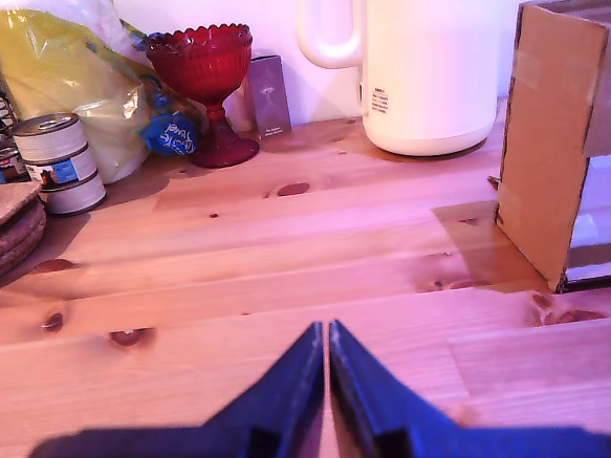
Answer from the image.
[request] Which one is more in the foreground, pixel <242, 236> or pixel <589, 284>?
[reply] Pixel <589, 284>.
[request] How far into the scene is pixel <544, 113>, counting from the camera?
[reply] 28.9 centimeters.
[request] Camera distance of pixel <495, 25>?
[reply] 46.4 centimeters.
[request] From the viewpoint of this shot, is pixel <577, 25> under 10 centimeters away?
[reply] No.
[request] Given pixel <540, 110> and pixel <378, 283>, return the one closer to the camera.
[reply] Pixel <540, 110>.
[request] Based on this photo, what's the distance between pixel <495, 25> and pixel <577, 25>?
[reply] 24.5 centimeters.
